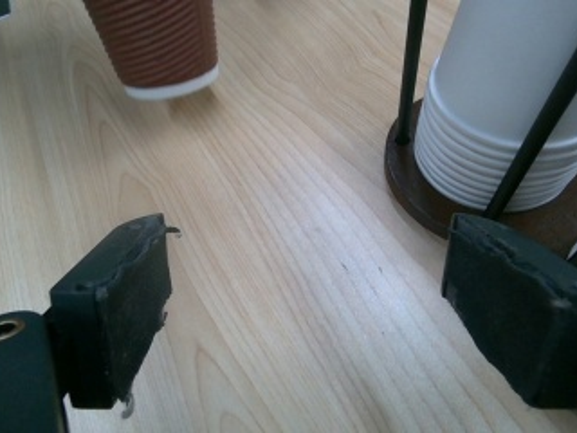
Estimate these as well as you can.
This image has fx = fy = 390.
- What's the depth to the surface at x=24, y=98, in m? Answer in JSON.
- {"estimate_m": 0.305}
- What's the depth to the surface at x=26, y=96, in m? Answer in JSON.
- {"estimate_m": 0.306}
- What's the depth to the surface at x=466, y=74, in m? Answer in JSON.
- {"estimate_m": 0.152}
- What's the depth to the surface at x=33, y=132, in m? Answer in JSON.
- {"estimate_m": 0.281}
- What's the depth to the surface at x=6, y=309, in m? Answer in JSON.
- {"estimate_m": 0.204}
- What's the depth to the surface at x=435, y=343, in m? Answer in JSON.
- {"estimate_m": 0.172}
